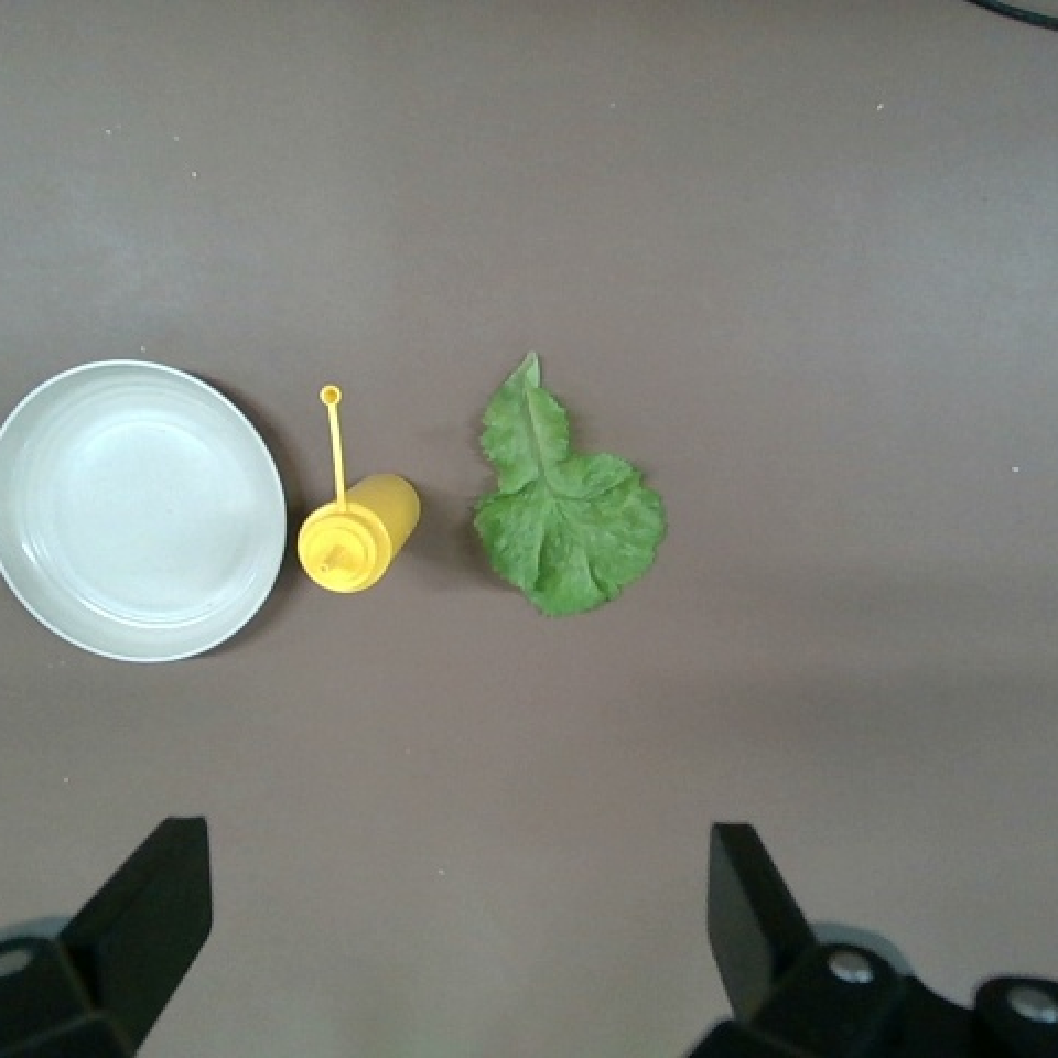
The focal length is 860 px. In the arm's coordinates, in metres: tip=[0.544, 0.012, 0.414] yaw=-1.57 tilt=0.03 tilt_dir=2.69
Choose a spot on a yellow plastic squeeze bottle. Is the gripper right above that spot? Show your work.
Yellow plastic squeeze bottle: at (353, 534)
Where the gripper would land: (509, 536)
Offset right in the picture ≈ -0.074 m
Offset up in the picture ≈ 0.021 m
Picture right, in the arm's axes = (cos(yaw), sin(yaw)) = (cos(-1.57), sin(-1.57)) = (0.001, -1.000)
Picture up, in the arm's axes = (-sin(yaw), cos(yaw)) = (1.000, 0.001)
Move = offset right × picture right + offset up × picture up = -0.074 × (0.001, -1.000) + 0.021 × (1.000, 0.001) = (0.021, 0.074) m
Goal = tip + move = (0.544, 0.012) + (0.021, 0.074) = (0.565, 0.086) m
Distance to move = √(0.021² + 0.074²) = 0.077 m
Lined up (within 0.02 m)? 0.077 ≥ 0.02, so no
